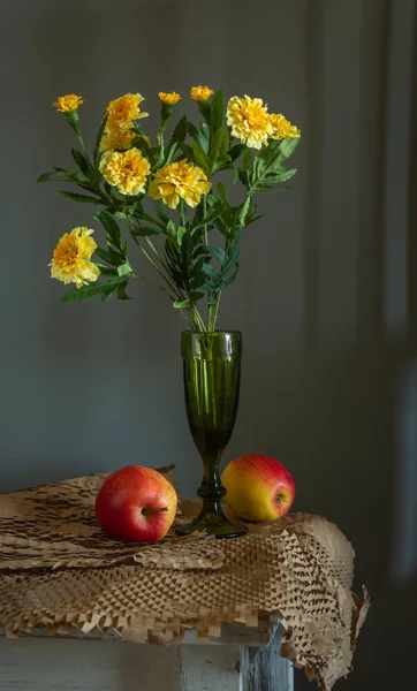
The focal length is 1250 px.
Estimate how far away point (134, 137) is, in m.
1.158
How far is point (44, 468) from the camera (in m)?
1.515
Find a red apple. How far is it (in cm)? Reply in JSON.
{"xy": [136, 505], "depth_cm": 115.5}
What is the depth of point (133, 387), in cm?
149.6
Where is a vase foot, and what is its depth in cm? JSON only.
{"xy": [213, 526], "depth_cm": 120.4}
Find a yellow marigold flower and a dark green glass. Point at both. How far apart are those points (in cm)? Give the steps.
Yellow marigold flower: pixel (180, 184), depth: about 112.7 cm
Dark green glass: pixel (212, 417), depth: about 119.3 cm
Difference in the image plane: about 21.7 cm
Depth difference = 119.3 - 112.7 = 6.6 cm
Total distance = sqrt(difference in the image plane^2 + depth difference^2) = sqrt(21.7^2 + 6.6^2) = 22.7 cm
